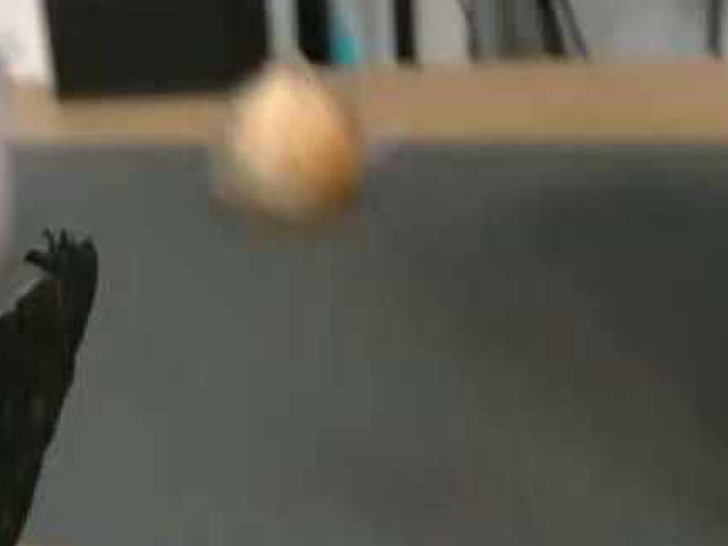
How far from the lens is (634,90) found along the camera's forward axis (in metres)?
0.71

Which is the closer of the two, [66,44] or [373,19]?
[66,44]

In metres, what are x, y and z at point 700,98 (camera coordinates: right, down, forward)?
(0.281, -0.109, 0.679)

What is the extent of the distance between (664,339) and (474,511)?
12.9 cm

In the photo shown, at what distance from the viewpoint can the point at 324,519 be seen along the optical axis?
11.02 inches

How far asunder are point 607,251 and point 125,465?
0.863 ft

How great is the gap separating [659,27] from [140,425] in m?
2.96

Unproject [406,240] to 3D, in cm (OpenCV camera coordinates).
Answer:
(2.5, -1.4, 47.5)

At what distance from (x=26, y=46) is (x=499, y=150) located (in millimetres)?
652

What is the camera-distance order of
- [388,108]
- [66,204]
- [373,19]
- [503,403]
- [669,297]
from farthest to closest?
[373,19], [388,108], [66,204], [669,297], [503,403]

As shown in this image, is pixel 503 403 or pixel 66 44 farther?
pixel 66 44

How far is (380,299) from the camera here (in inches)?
16.37

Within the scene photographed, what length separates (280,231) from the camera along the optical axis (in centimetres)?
49.9

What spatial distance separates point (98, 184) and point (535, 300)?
0.35 metres

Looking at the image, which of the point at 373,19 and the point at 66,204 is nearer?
the point at 66,204

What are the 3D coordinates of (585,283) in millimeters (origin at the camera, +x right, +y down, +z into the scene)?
(112, 4, 412)

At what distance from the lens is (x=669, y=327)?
365 mm

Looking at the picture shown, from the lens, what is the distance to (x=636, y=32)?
2988mm

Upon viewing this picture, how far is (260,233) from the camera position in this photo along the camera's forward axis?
1.647ft

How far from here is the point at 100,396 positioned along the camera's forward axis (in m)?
0.36

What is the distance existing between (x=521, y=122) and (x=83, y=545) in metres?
0.46

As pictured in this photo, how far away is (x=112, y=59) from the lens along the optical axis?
0.82 m

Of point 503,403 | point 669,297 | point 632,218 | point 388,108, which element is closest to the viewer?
point 503,403
